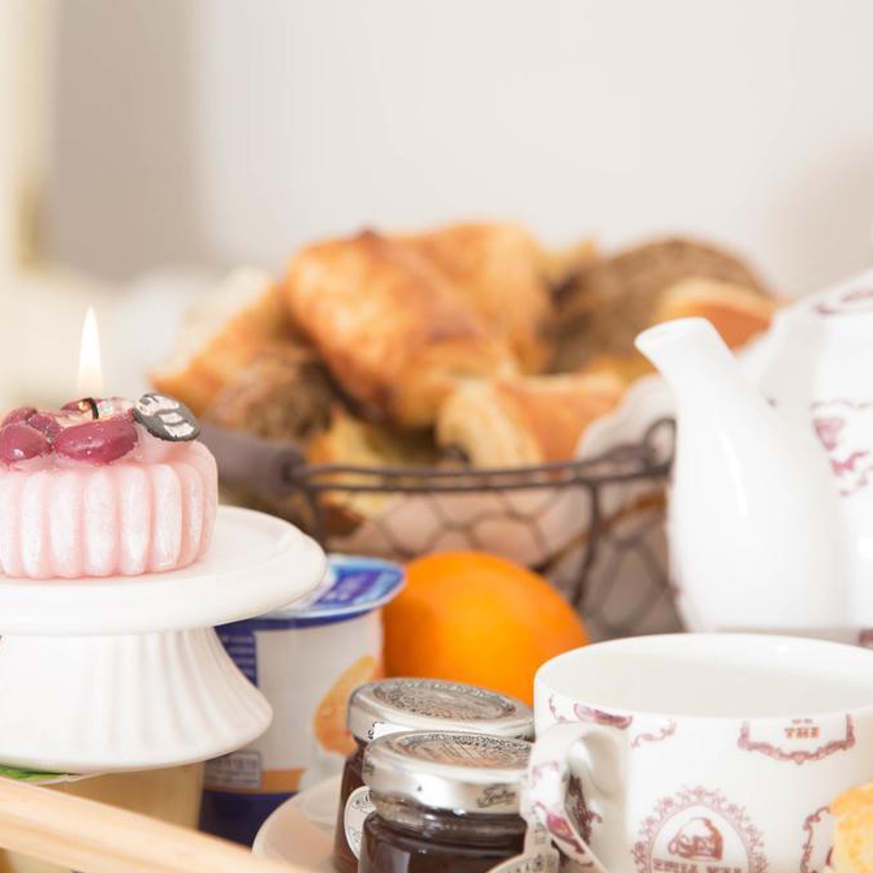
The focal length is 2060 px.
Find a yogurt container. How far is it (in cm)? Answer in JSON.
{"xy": [301, 692], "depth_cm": 56.9}
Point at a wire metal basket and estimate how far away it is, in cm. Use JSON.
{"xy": [492, 515], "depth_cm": 67.4}
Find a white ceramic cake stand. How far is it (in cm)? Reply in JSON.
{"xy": [108, 647], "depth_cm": 50.5}
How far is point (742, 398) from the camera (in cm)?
56.2
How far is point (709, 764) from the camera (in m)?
0.45
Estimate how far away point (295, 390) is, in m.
0.72
